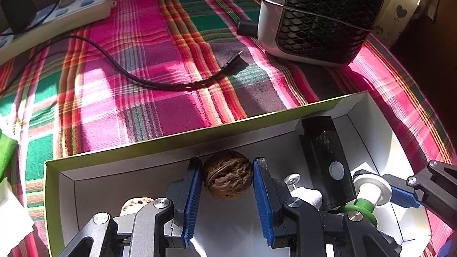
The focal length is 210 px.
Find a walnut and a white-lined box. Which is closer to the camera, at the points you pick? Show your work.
Walnut: pixel (227, 174), depth: about 10.6 cm
White-lined box: pixel (356, 105), depth: about 15.7 cm
Comparison: 10.6 < 15.7
Answer: walnut
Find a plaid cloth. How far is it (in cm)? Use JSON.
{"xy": [160, 25], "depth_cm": 21.4}
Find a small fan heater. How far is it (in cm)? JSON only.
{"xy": [323, 5], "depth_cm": 14.1}
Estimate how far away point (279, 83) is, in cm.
18.0
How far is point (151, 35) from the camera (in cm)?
20.2
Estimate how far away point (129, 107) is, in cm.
14.6
